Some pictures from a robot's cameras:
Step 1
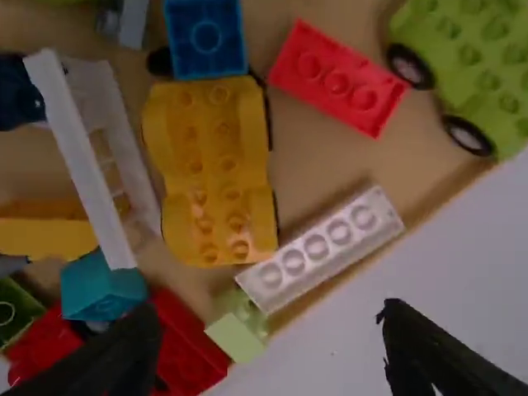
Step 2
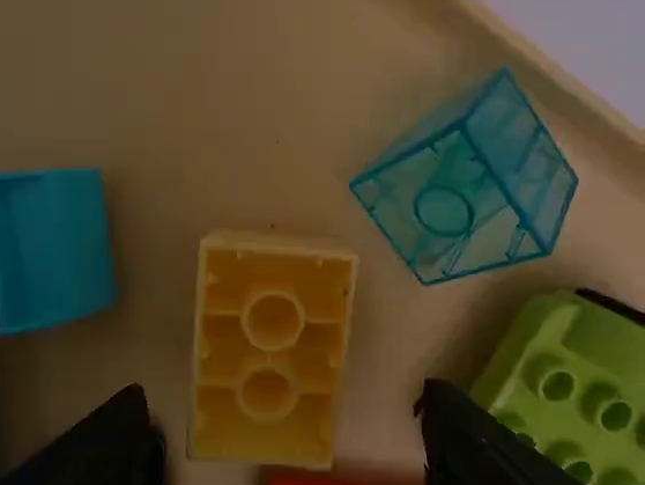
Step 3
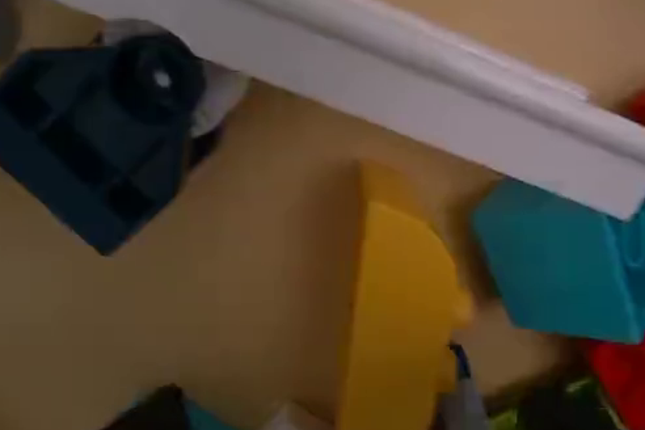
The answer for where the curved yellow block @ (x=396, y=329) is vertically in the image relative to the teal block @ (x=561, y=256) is down.
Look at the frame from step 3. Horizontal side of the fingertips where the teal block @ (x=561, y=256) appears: right
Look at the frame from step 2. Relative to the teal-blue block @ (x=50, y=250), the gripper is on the right.
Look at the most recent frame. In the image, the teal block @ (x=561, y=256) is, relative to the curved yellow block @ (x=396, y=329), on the right.
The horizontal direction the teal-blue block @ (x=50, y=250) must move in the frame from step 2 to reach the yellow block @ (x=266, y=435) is right.
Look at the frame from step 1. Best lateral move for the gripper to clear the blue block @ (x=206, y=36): right.
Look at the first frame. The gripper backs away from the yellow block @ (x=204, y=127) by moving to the right.
